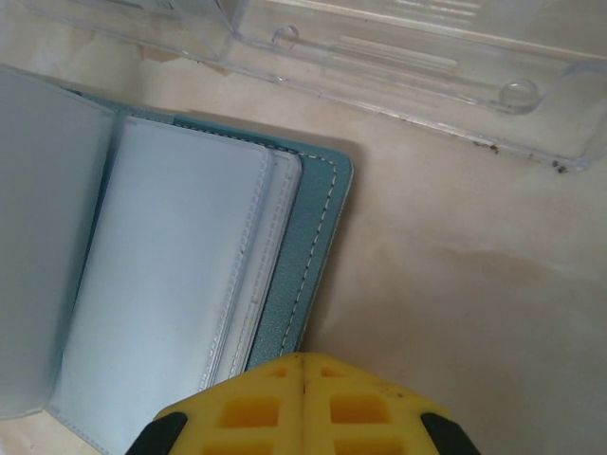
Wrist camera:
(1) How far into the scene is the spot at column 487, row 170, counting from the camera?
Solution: 0.08 meters
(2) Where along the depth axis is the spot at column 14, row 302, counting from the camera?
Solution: 0.10 meters
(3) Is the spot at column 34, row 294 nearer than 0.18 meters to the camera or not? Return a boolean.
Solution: True
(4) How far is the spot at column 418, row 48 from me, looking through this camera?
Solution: 0.09 meters
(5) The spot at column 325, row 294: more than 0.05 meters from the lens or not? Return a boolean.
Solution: True
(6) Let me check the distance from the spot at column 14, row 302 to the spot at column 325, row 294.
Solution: 0.09 meters
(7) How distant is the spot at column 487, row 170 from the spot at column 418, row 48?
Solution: 0.03 meters
